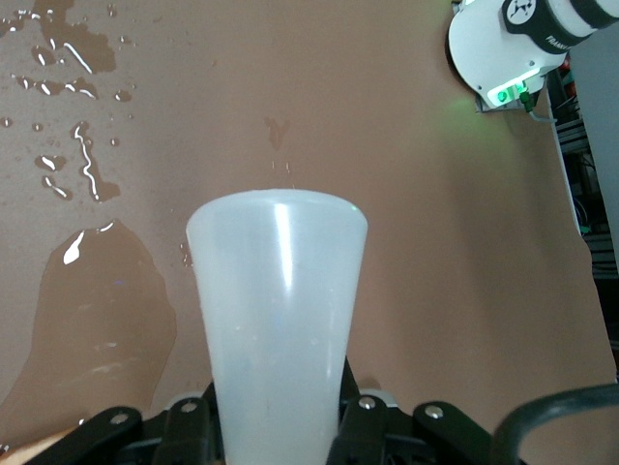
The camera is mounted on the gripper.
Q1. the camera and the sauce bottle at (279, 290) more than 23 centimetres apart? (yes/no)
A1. No

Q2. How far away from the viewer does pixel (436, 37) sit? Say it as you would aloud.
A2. Fifty-eight centimetres

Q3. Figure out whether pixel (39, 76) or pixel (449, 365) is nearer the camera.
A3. Pixel (39, 76)

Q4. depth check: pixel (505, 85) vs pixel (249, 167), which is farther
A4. Pixel (505, 85)

